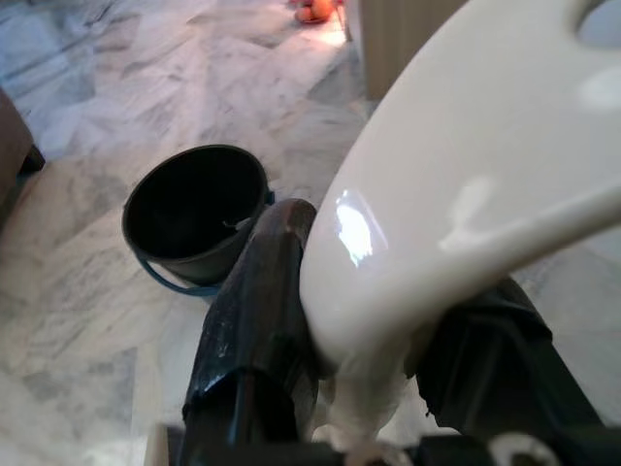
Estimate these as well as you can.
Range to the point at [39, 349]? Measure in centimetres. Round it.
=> 95 centimetres
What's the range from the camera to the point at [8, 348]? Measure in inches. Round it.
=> 38 inches
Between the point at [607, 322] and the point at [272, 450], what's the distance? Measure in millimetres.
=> 988 millimetres
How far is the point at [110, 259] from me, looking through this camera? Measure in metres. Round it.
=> 1.06 metres
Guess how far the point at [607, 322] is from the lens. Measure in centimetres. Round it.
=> 81 centimetres
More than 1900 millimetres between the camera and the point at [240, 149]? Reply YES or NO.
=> NO
